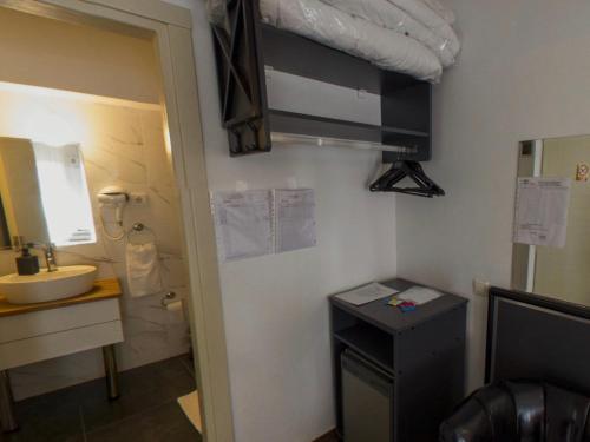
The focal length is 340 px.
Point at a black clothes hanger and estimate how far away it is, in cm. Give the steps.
Position in the image: (410, 173)
Endpoints: (379, 177), (444, 191)
Span in pixels = sqrt((444 - 379)^2 + (191 - 177)^2) = 66 px
Actual span ≈ 34.0 cm
Distance from the camera = focal length * actual span / span in pixels = 340 * 34.0 / 66 = 175.2 cm
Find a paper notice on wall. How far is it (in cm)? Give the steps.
Position in the image: (243, 224)
Endpoints: (242, 258), (244, 191)
Span in pixels = sqrt((244 - 242)^2 + (258 - 191)^2) = 67 px
Actual span ≈ 30.2 cm
Distance from the camera = focal length * actual span / span in pixels = 340 * 30.2 / 67 = 153.3 cm
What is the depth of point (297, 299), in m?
1.710
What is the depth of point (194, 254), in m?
1.396
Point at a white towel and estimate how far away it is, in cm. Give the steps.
Position in the image: (143, 269)
Endpoints: (141, 244), (145, 295)
Span in pixels = sqrt((145 - 141)^2 + (295 - 244)^2) = 51 px
Actual span ≈ 35.4 cm
Distance from the camera = focal length * actual span / span in pixels = 340 * 35.4 / 51 = 236.0 cm
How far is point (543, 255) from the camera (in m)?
1.488
